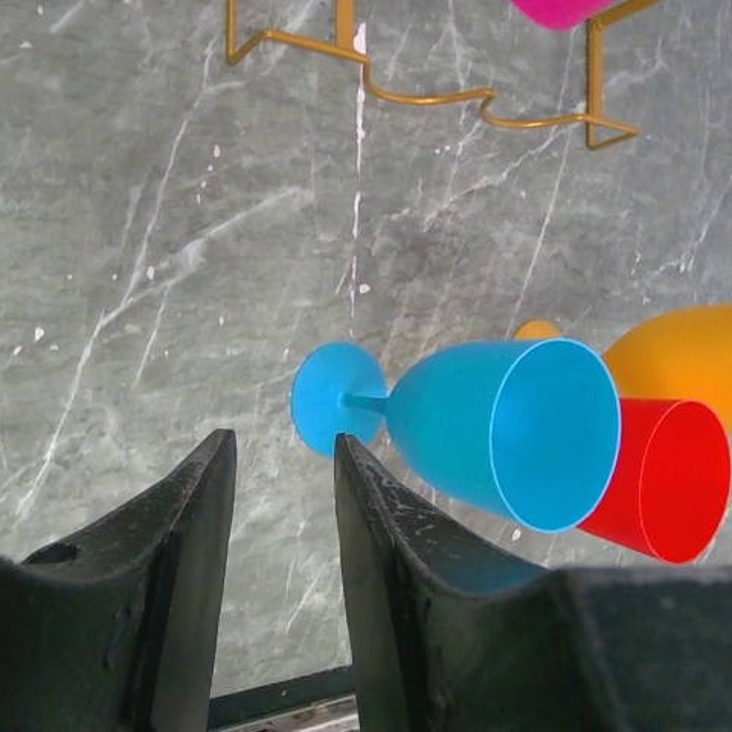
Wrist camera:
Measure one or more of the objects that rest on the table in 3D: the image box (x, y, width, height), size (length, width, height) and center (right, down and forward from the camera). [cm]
- blue plastic wine glass: [291, 339, 330, 193], [8.3, 8.0, 16.5], [3.1, 2.8, 32.7] cm

